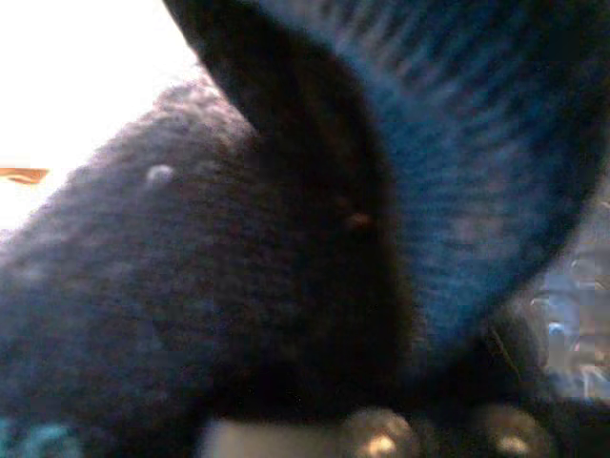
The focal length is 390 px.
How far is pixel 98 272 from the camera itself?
6.4 cm

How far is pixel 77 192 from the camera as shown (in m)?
0.07

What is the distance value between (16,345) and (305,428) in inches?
2.25

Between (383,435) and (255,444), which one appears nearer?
(383,435)

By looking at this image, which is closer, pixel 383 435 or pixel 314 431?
pixel 383 435

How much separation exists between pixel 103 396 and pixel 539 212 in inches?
3.15

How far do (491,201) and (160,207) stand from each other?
0.06m

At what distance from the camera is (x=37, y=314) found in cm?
6.8

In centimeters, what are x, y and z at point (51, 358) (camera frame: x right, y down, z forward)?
(-5.0, 2.6, 7.6)

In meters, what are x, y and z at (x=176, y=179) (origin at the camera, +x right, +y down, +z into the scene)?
(-0.023, -0.008, 0.070)

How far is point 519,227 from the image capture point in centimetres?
6.9

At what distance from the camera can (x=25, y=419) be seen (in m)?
0.07

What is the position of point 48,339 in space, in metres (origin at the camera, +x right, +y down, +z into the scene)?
(-0.052, 0.023, 0.078)

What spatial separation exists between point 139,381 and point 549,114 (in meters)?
0.08

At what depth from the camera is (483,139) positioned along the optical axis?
0.07 metres

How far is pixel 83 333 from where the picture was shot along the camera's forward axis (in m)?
0.07

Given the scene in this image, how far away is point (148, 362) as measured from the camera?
2.72 inches

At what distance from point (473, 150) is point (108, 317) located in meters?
0.07

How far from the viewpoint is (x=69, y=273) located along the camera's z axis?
2.47 inches
